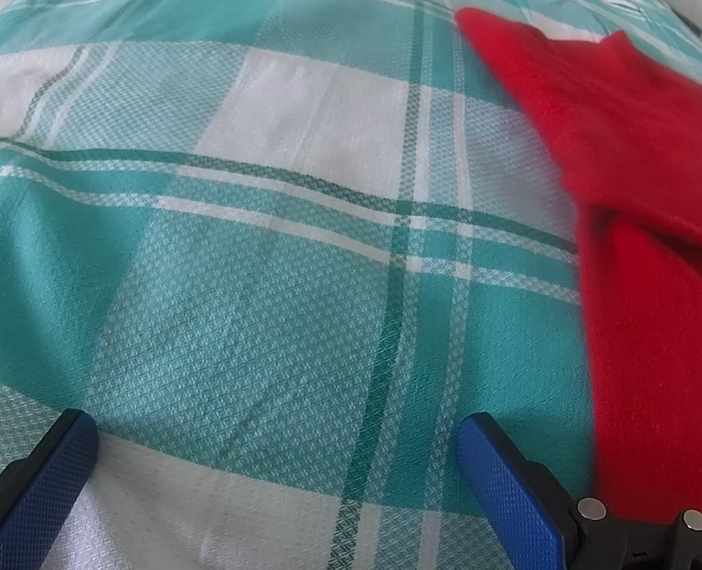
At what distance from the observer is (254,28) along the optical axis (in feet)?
0.601

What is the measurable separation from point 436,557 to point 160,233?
11.6 cm

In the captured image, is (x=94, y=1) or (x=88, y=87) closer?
(x=88, y=87)

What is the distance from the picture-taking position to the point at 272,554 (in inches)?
3.08

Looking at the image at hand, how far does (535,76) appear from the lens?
6.39 inches

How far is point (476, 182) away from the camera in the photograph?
6.09 inches

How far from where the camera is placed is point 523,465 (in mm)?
82

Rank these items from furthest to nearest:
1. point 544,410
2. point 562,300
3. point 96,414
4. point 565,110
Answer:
point 565,110, point 562,300, point 544,410, point 96,414

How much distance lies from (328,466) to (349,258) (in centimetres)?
6.0

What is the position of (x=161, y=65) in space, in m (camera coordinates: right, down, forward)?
(-0.082, -0.101, 0.164)

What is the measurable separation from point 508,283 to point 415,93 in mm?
98

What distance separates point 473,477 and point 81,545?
0.299ft

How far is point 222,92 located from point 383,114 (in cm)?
6.6

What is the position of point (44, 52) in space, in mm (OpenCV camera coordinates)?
(-162, -133, 168)

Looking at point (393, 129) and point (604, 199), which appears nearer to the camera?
point (604, 199)

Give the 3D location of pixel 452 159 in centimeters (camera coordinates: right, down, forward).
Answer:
(4.0, -4.8, 16.0)

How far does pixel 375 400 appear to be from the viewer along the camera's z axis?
104mm

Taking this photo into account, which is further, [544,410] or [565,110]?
[565,110]

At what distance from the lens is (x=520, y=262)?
13.5 cm

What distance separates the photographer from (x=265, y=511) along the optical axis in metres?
0.083

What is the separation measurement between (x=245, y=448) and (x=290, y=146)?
10.4cm

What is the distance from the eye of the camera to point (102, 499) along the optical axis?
0.076 m

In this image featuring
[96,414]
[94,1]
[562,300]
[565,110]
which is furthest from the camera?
[94,1]
